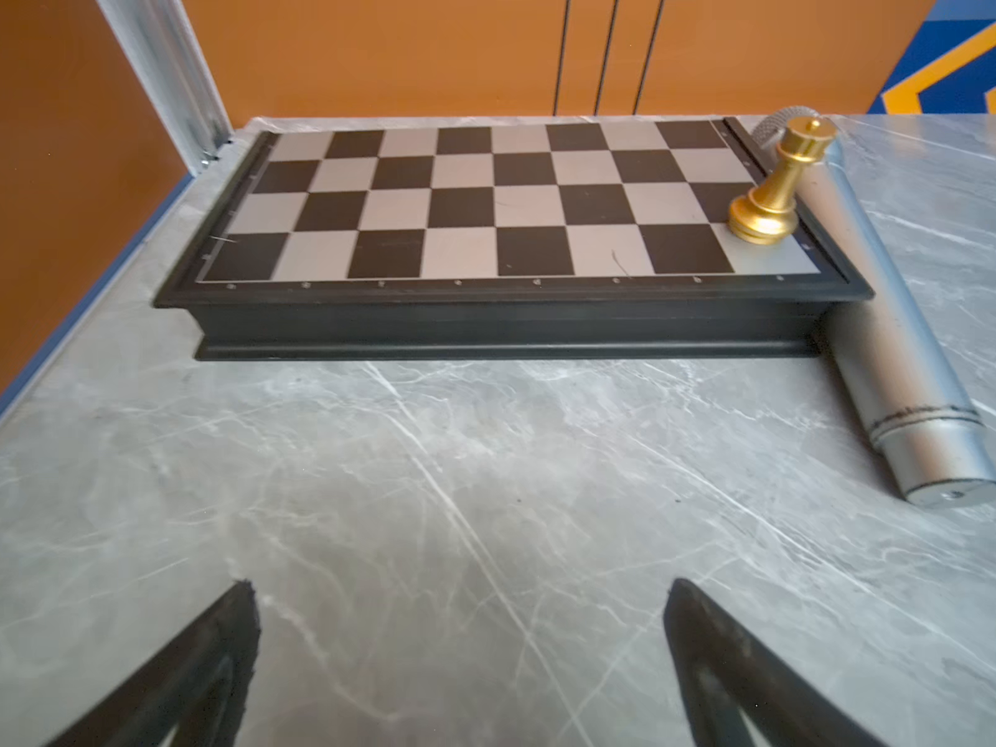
[request] In photo terms, if a rope tied to the microphone is pulled rightwards, does the microphone move toward the centre or away from the centre?
[reply] away from the centre
[request] Does dragging the microphone rightward take it away from the middle of the image?
[reply] yes
